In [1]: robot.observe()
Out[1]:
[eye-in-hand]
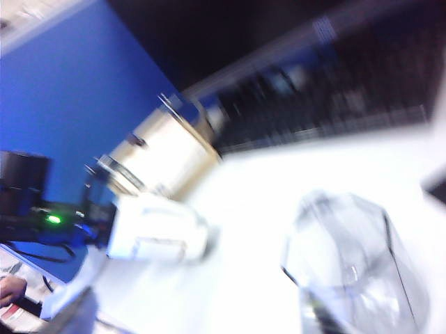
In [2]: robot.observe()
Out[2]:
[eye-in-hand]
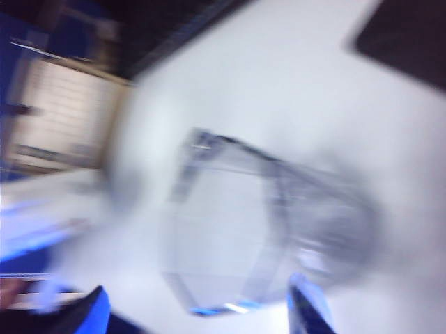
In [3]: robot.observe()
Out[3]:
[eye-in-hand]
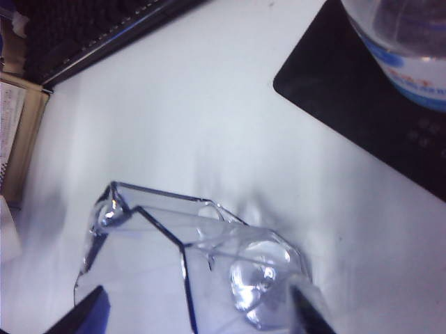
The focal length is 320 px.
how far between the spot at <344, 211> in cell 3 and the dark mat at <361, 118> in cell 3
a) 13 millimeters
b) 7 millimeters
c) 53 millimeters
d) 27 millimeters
c) 53 millimeters
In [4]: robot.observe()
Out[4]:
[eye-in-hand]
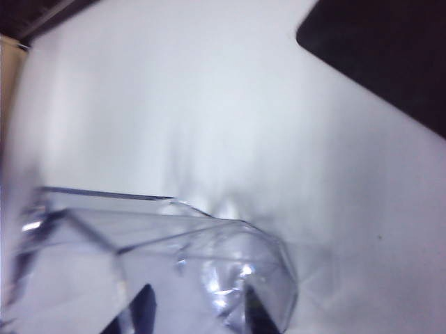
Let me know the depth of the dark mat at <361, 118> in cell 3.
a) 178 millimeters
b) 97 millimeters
a) 178 millimeters
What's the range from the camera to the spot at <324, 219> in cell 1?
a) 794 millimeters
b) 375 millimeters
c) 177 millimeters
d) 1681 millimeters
b) 375 millimeters
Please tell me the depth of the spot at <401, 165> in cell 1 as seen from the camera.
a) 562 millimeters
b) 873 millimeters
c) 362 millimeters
c) 362 millimeters
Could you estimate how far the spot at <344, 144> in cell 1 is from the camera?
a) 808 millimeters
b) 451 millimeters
b) 451 millimeters
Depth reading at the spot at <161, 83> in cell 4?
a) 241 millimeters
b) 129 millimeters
a) 241 millimeters
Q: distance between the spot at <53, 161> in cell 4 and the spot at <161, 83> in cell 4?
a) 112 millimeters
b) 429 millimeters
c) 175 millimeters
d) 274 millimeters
c) 175 millimeters
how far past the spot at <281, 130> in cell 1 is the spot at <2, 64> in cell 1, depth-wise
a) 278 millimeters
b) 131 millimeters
b) 131 millimeters
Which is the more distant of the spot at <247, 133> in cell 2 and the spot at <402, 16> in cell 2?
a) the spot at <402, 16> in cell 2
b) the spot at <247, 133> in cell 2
b) the spot at <247, 133> in cell 2
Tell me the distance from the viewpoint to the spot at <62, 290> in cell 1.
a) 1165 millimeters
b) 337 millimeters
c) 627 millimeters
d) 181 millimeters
c) 627 millimeters
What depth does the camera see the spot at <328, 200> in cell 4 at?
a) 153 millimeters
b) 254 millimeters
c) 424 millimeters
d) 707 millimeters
a) 153 millimeters
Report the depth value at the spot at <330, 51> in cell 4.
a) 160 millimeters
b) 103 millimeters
a) 160 millimeters
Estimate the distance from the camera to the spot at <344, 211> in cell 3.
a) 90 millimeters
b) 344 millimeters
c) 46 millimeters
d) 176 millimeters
d) 176 millimeters
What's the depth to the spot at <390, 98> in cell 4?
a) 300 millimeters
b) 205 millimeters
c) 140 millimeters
c) 140 millimeters
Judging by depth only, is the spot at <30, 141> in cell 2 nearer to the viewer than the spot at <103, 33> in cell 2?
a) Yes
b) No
a) Yes
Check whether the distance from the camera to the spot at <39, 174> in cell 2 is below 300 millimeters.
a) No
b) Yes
a) No
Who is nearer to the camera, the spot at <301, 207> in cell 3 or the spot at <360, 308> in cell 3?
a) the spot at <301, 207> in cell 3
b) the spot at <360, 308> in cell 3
b) the spot at <360, 308> in cell 3
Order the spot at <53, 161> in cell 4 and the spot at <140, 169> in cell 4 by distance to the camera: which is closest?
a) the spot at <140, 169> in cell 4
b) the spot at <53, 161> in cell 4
a) the spot at <140, 169> in cell 4
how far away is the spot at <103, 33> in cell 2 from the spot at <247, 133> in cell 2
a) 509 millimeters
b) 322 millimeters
a) 509 millimeters
